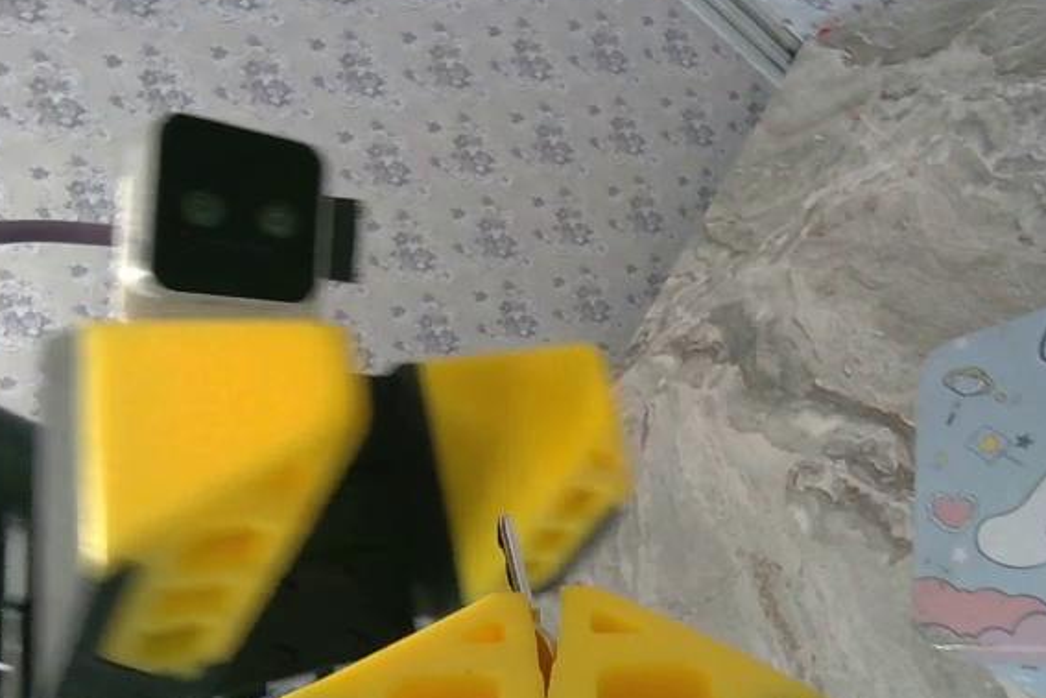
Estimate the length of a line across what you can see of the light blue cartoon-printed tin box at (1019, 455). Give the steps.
True span ≈ 13.3 cm
Edges: (1019, 320), (1019, 684)
Span in the image = 684 − 320 = 364 px
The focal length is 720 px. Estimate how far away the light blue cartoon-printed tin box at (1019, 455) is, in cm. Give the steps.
Distance from the camera = focal length × true span ÷ span in the image = 720 × 13.3 ÷ 364 = 26.3 cm
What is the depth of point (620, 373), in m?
0.719
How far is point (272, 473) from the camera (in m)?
0.089
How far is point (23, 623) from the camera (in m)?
0.140
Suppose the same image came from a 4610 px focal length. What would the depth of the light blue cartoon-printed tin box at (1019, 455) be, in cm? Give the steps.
Distance from the camera = focal length × true span ÷ span in the image = 4610 × 13.3 ÷ 364 = 168.4 cm
